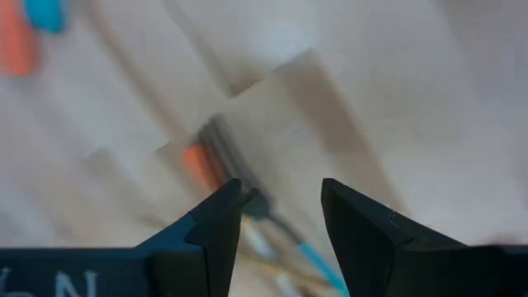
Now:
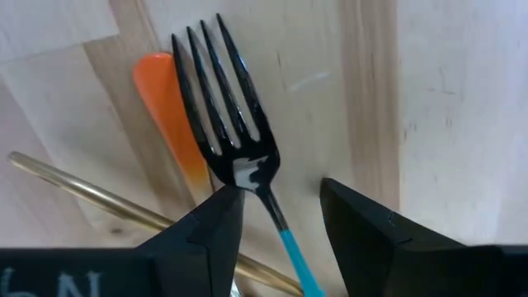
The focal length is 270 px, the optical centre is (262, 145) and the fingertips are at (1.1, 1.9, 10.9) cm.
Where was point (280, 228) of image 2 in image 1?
[297, 241]
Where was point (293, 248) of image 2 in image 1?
[318, 257]
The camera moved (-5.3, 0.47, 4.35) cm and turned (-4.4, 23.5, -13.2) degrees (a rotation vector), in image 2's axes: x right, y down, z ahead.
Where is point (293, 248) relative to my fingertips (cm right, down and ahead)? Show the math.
Match in image 1: (318, 257)
Lens distortion: small
Without the rotation = (318, 257) rotated by (4.4, -23.5, 13.2) degrees = (182, 232)
Shift in x = 182 - 293 = -111 px
Pixels from centre = 182 - 262 = -80 px
Depth = (focal length * move right - pixels from centre * move ahead) / shift = (270 * (-5.3) - (-80) * 4.35) / (-111) = (-1431 - (-348)) / (-111) = -1083 / (-111) = 9.8 cm
Right of the camera = (x - centre x) * depth / focal length = (293 - 262) * 9.8 / 270 = 1.1 cm
Down from the camera = (y - centre y) * depth / focal length = (248 - 145) * 9.8 / 270 = 3.7 cm
Offset = (right, down, depth) - fingertips = (1.1, 3.7, 9.8) - (1.1, 1.9, 10.9) = (0.0, 1.8, -1.1) cm
Would the fingertips close on that exact spot? maybe
